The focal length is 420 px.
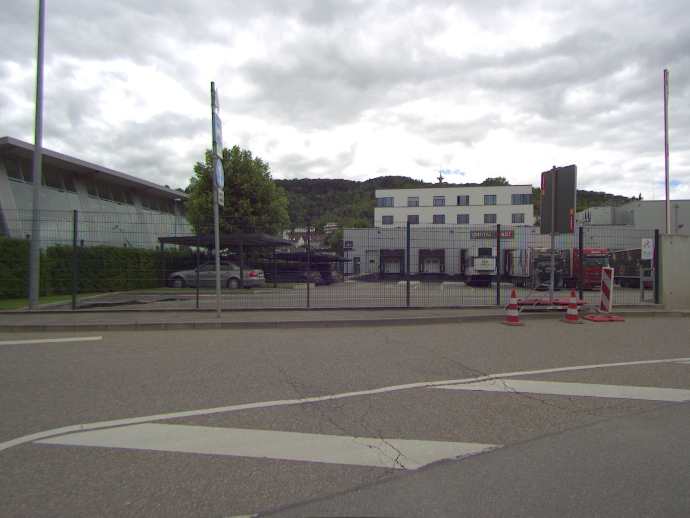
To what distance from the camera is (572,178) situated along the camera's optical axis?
10.2 meters

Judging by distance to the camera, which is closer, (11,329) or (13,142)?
(11,329)

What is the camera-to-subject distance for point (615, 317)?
33.0ft

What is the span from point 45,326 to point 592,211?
61.6m

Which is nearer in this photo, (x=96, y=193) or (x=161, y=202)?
(x=96, y=193)

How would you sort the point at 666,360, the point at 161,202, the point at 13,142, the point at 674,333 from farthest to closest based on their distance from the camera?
the point at 161,202
the point at 13,142
the point at 674,333
the point at 666,360

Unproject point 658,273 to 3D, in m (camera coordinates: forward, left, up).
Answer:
(12.06, -9.06, -0.39)

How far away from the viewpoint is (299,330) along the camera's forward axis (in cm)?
776

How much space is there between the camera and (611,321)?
943cm

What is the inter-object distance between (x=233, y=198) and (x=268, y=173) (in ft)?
12.4

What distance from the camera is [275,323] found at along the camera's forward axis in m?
8.23

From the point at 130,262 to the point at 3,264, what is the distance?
602cm

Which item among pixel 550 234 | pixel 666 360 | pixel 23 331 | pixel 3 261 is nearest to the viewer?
pixel 666 360

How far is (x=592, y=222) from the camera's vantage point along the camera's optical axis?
53.4 metres

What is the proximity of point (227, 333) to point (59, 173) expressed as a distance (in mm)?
37280

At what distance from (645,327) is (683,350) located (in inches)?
87.4

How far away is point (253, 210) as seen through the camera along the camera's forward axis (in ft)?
93.9

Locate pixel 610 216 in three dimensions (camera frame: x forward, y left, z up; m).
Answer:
(58.54, -37.00, 5.75)

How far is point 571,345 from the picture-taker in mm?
6983

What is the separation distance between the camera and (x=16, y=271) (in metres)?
13.6

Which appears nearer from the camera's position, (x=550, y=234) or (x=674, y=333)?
(x=674, y=333)

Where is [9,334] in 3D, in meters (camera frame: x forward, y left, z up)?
(7.01, 5.45, -1.17)

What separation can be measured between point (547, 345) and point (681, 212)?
58.7 meters
